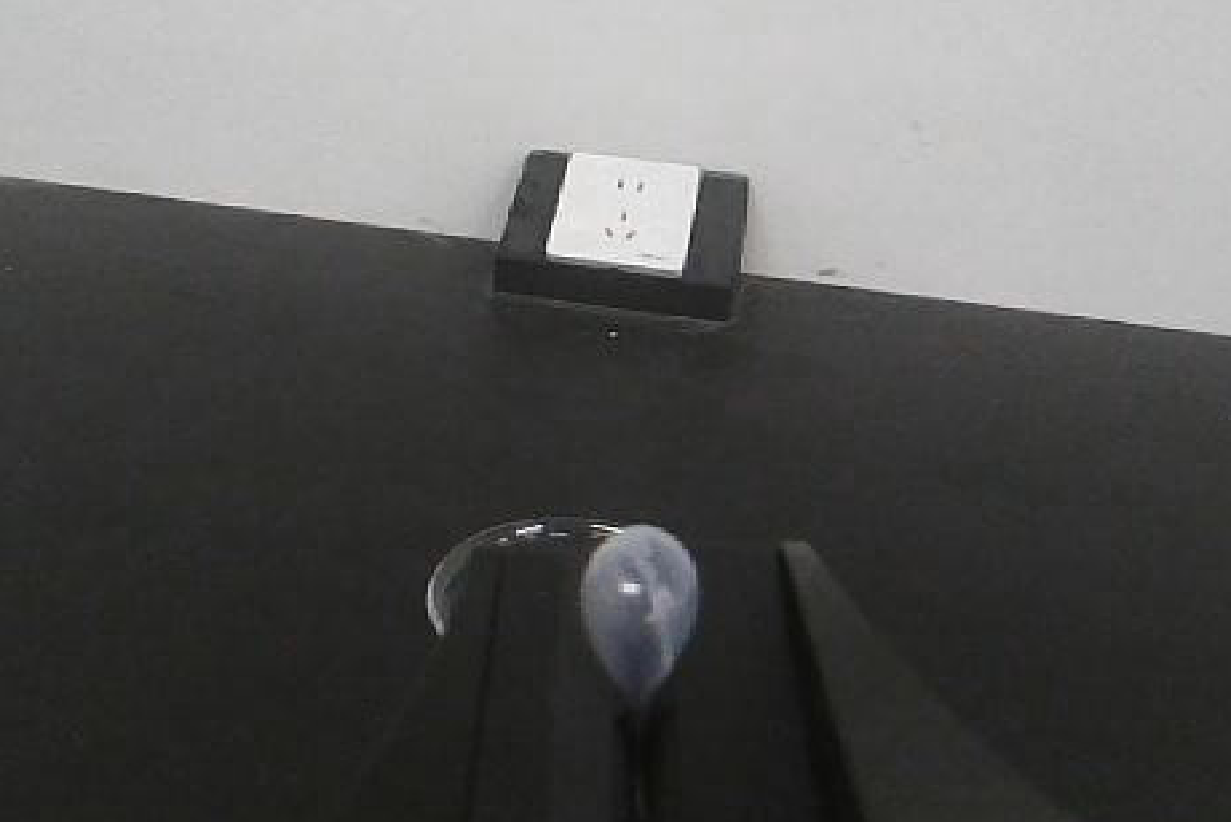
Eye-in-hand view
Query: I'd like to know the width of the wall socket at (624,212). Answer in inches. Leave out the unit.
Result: 3.3
